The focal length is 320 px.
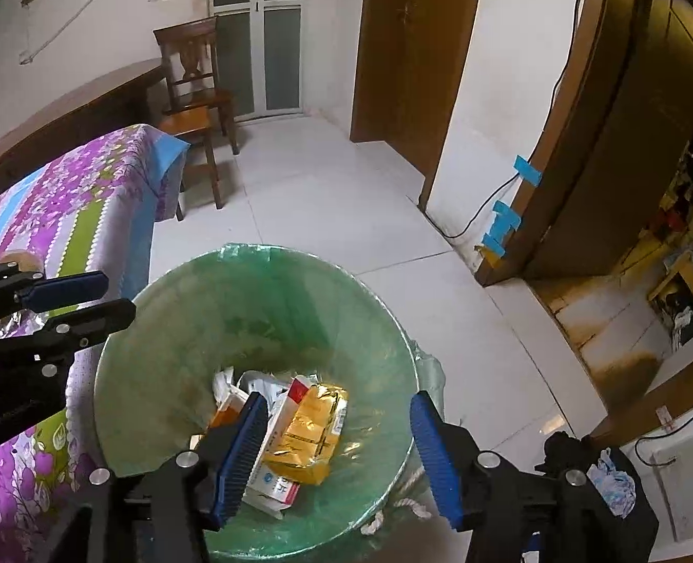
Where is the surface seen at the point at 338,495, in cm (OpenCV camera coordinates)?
(-0.6, 16.9, 21.0)

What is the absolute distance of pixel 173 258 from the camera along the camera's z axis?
3.987ft

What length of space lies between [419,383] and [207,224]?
1398 mm

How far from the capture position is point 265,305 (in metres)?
0.31

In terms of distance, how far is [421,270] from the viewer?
127.0cm

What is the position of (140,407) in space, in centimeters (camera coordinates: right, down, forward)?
(-17.0, 9.9, 20.6)

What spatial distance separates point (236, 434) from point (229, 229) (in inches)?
54.55

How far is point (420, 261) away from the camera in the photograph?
4.275 feet

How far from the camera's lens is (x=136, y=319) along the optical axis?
218 millimetres

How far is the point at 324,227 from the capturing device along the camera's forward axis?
1.39 meters

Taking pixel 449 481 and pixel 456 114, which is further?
pixel 456 114

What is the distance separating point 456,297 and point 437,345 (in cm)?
24.2

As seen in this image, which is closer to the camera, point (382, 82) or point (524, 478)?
point (524, 478)

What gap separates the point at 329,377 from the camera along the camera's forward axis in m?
0.33

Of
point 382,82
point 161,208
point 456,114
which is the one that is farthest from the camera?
point 382,82

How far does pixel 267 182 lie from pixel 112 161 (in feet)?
4.20

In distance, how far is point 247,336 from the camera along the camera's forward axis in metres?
0.33

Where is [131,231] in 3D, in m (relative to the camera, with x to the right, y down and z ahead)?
(-0.262, -0.069, 0.322)

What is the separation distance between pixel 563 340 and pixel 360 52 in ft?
6.08

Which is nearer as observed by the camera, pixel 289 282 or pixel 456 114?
pixel 289 282

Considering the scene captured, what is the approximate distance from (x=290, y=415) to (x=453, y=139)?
4.103 ft

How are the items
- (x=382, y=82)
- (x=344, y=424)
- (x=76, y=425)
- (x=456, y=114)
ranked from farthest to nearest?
(x=382, y=82) > (x=456, y=114) > (x=344, y=424) > (x=76, y=425)

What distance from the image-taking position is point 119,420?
17.4 cm
